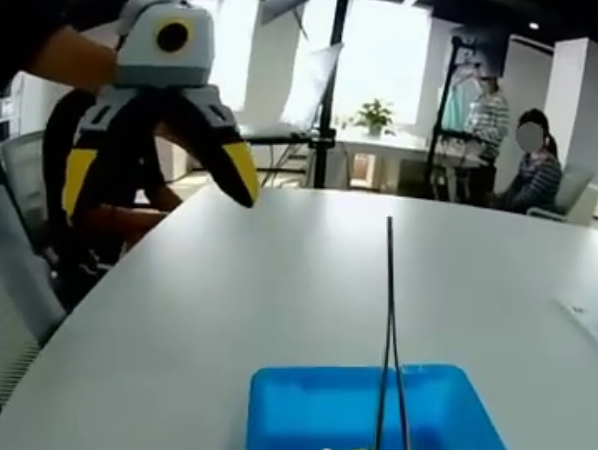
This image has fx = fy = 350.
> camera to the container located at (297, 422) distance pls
About 18.1 centimetres
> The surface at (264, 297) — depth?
About 35.0 centimetres
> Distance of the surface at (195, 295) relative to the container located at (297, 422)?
About 20.4 centimetres
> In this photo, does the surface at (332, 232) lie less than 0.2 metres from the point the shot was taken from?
No
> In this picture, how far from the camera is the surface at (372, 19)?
About 380.2 centimetres
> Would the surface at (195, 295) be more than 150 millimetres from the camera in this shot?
Yes
